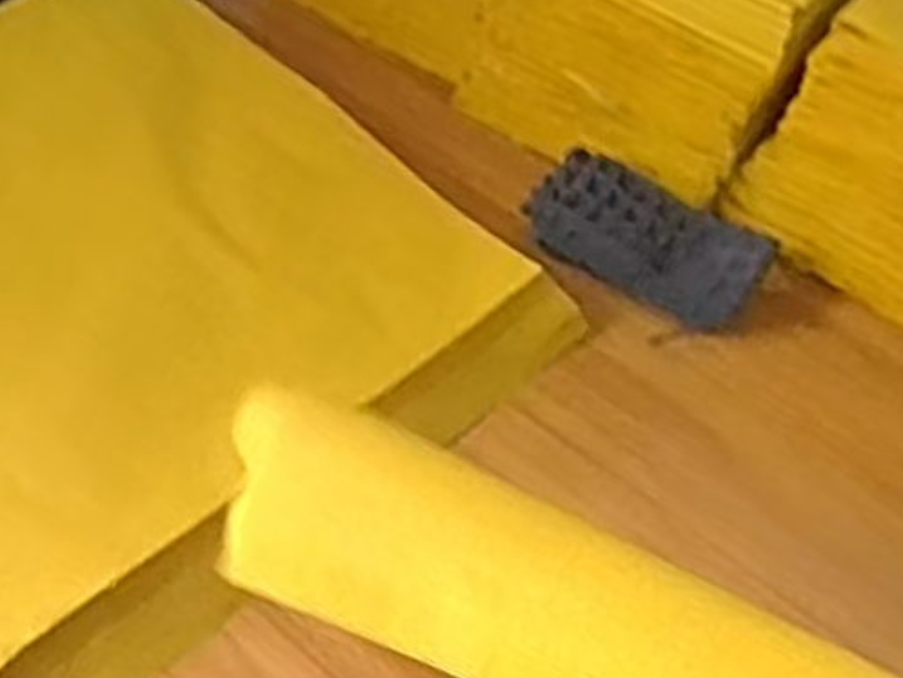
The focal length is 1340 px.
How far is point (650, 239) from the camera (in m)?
0.607
